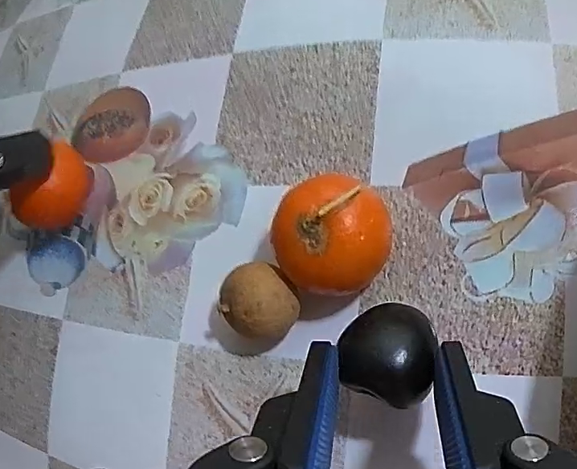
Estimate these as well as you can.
point (558, 101) depth: 15.2 cm
point (263, 242) depth: 17.9 cm
point (76, 426) depth: 18.7 cm
point (95, 125) depth: 23.2 cm
point (370, 12) depth: 18.9 cm
